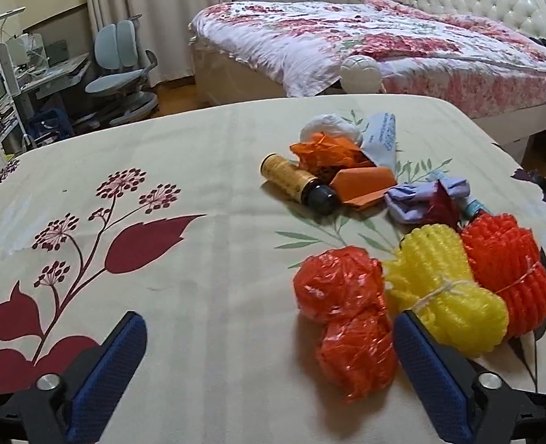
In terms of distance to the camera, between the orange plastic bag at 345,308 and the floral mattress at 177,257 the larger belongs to the floral mattress.
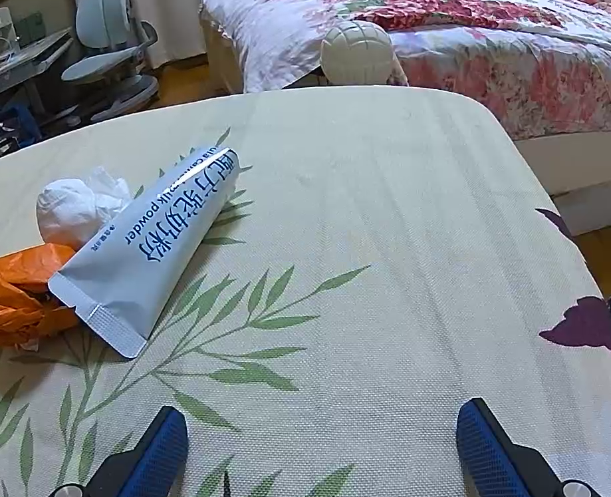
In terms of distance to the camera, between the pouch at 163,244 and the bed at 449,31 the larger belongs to the bed.
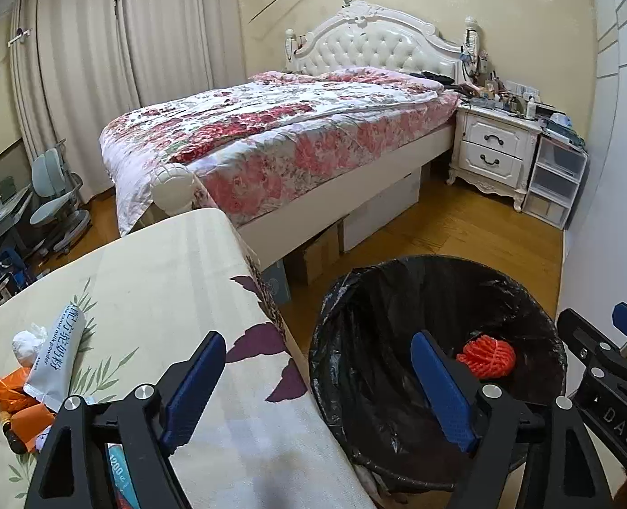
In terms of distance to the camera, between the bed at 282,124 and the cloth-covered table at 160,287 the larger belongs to the bed.
